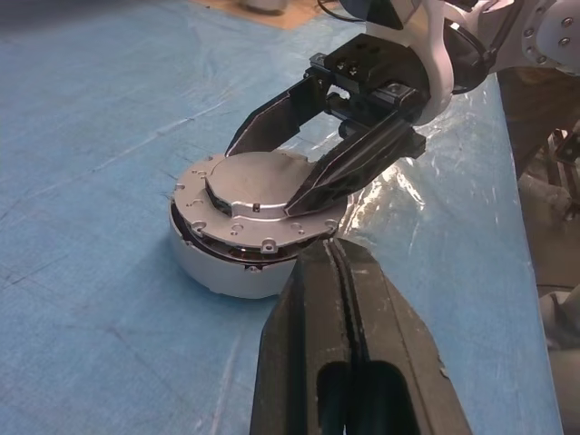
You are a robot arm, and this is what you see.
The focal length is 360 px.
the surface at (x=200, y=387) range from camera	151 mm
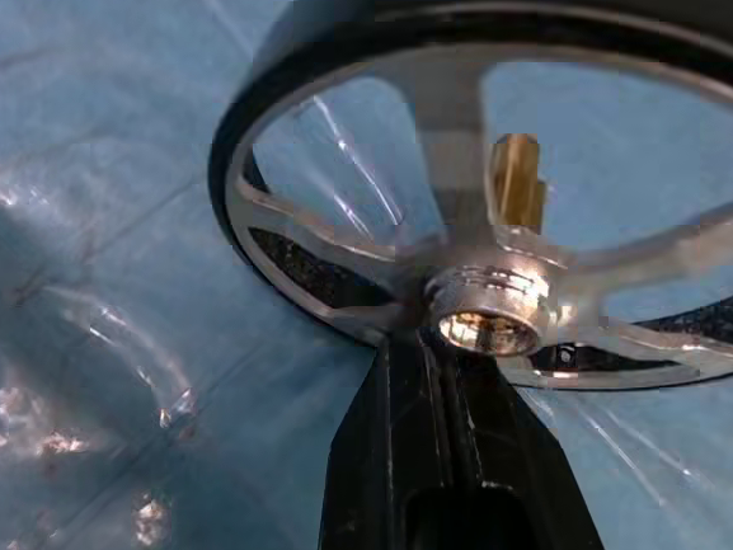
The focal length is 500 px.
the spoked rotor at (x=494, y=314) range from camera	70 mm
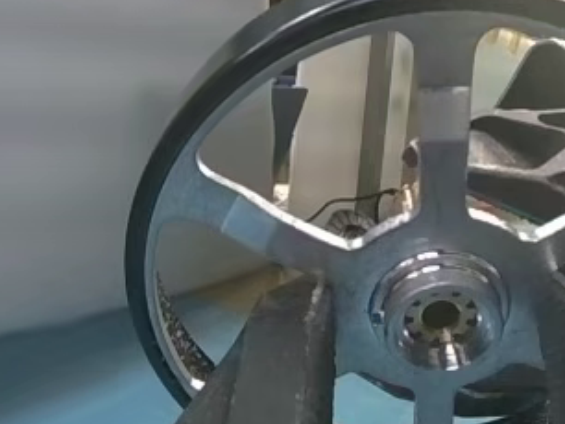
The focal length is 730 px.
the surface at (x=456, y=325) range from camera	104 mm
